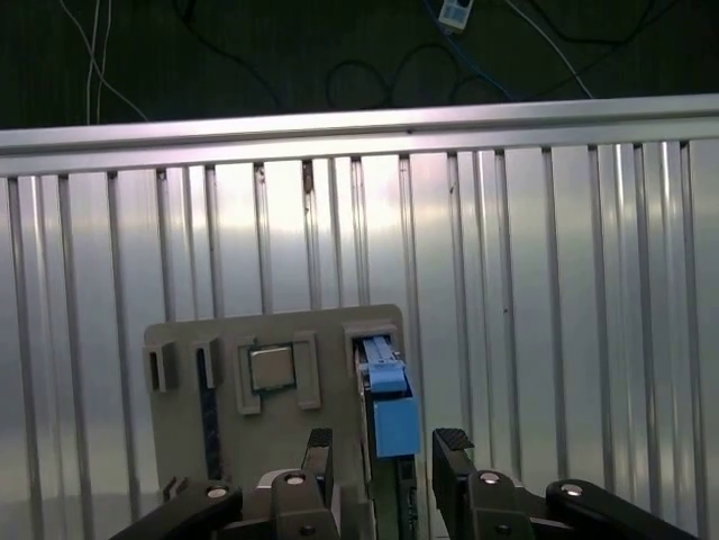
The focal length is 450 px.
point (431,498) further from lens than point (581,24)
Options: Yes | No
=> No
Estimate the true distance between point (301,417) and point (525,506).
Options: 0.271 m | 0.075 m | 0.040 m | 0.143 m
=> 0.271 m
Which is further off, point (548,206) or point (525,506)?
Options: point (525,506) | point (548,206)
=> point (548,206)
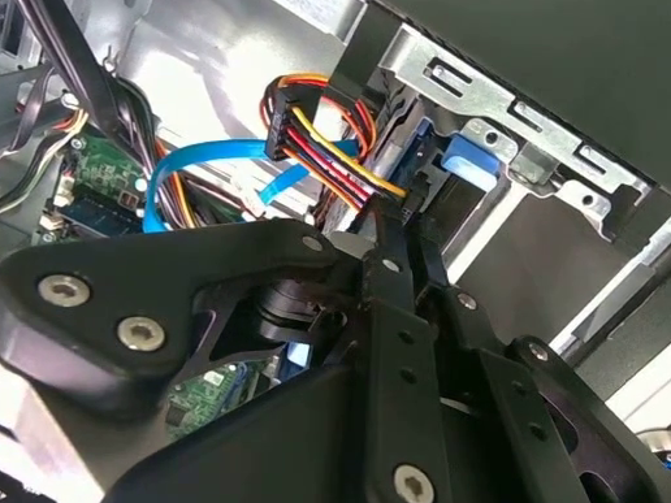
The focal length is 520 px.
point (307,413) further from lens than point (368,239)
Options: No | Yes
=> No
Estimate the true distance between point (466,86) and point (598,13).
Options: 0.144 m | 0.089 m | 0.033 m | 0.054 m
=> 0.033 m
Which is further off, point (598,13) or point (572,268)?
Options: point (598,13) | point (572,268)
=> point (572,268)
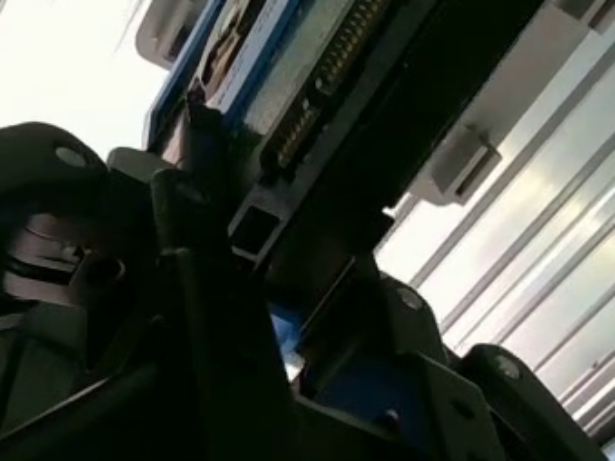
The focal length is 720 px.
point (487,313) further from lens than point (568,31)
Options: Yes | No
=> Yes
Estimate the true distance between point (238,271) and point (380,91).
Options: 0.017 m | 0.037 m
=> 0.037 m
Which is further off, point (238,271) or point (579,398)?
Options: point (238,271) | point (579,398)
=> point (579,398)
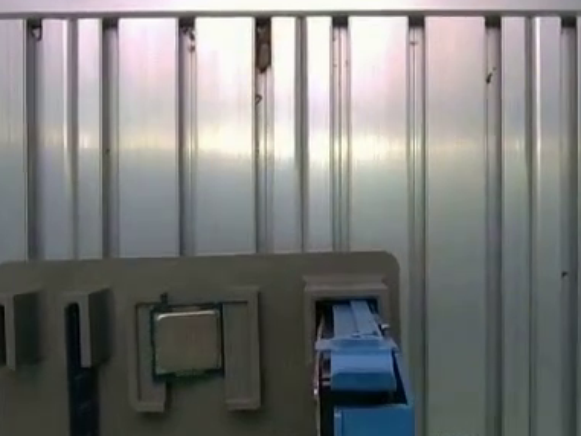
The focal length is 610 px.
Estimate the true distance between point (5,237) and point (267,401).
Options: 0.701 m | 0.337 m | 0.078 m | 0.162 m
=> 0.162 m
